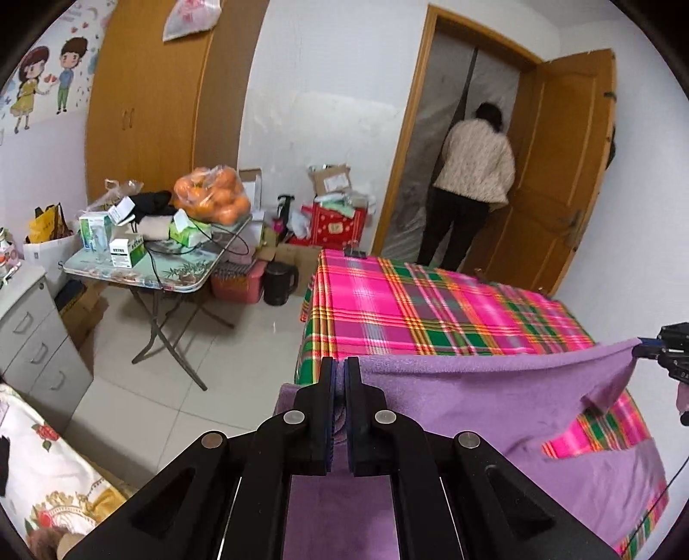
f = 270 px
In this image, the depth of pixel (410, 285) is roughly 506 mm.
Ranking pixel (144, 448) and pixel (400, 254) by depth, the farther comes out as pixel (400, 254).
Between pixel (306, 456) and pixel (541, 132), the one that comes first in depth is pixel (306, 456).
The camera is separated from pixel (400, 134) by 1335 mm.
The estimated depth of pixel (169, 327) from the camera is 1153 mm.
